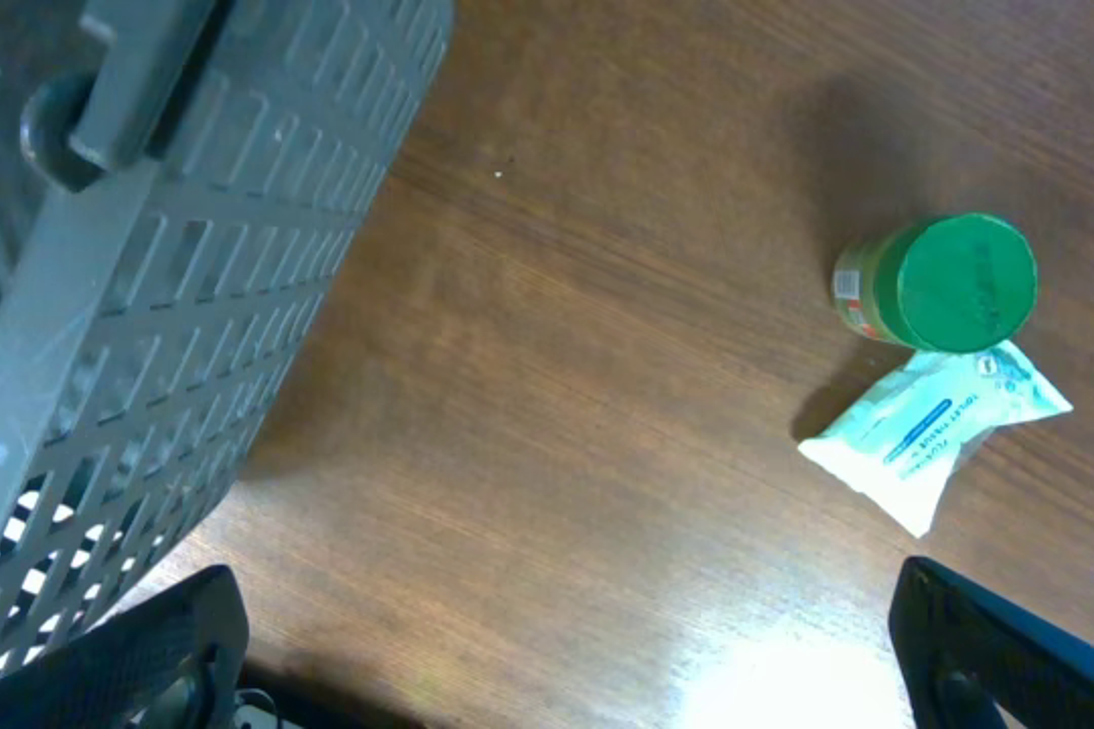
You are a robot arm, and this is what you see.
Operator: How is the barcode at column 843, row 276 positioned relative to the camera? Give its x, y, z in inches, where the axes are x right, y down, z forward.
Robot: 5.9, -2.0, 14.4
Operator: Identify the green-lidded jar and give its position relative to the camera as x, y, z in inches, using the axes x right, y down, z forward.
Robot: 6.5, -1.5, 12.0
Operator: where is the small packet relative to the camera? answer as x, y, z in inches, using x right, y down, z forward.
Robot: 7.5, 1.1, 14.1
